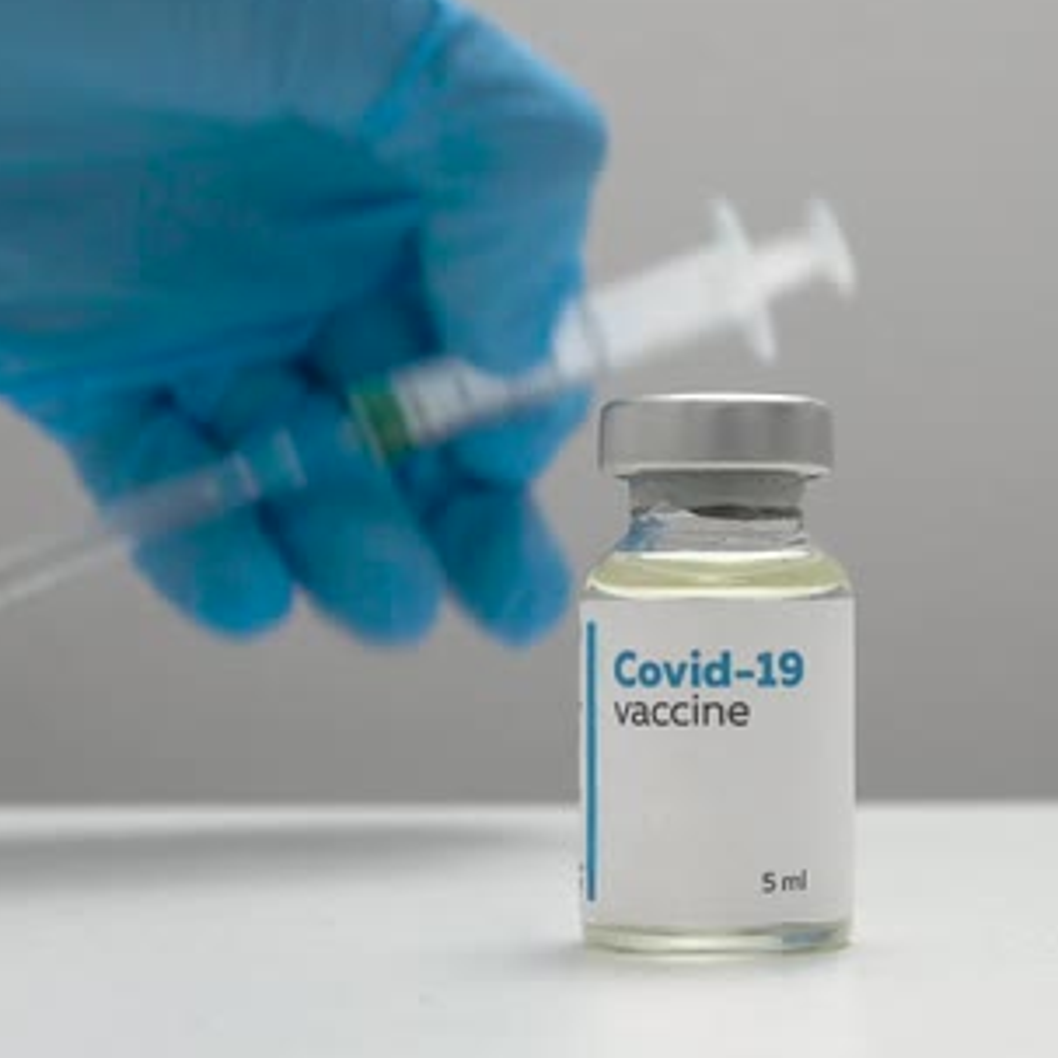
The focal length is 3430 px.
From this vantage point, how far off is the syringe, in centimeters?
42.6cm

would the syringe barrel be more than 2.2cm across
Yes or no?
no

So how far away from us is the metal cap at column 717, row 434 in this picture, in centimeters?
29.9cm

